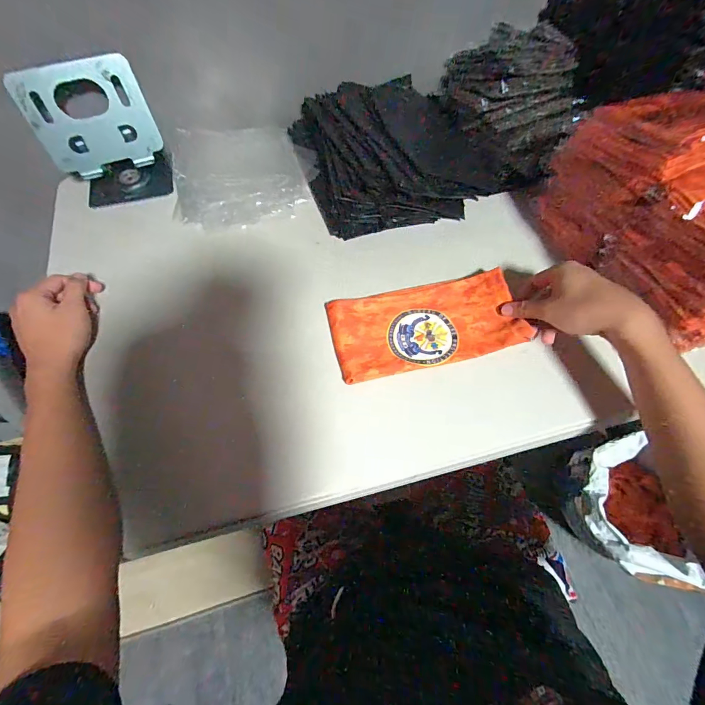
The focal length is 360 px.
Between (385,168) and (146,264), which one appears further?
(146,264)

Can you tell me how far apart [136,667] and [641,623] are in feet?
4.01

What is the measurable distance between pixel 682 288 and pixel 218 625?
1.16m

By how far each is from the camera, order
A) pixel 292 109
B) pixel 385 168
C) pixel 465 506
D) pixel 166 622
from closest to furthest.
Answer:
1. pixel 385 168
2. pixel 465 506
3. pixel 292 109
4. pixel 166 622

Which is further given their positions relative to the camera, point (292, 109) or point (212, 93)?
point (292, 109)

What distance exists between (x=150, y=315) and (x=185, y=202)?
177 millimetres

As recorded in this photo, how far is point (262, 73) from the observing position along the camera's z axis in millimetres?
598

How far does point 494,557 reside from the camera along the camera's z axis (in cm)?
48.3

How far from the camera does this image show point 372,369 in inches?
16.63

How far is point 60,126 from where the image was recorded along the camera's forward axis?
19.74 inches

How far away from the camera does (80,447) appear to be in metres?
0.38

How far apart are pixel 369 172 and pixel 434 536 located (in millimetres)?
513

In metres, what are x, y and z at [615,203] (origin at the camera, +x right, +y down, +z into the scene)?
(0.294, -0.167, 0.403)

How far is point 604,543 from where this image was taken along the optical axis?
2.156 ft

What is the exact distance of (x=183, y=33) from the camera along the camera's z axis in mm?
512

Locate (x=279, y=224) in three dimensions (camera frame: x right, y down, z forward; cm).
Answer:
(-11.4, -19.9, 56.0)

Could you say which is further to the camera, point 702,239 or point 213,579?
point 213,579

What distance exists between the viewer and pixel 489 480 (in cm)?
56.5

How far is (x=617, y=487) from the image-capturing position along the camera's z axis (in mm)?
926

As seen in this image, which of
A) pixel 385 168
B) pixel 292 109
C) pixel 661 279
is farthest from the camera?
pixel 292 109

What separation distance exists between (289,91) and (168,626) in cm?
120.4

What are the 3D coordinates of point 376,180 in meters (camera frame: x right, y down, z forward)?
(0.033, -0.235, 0.489)

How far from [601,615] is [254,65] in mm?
1442
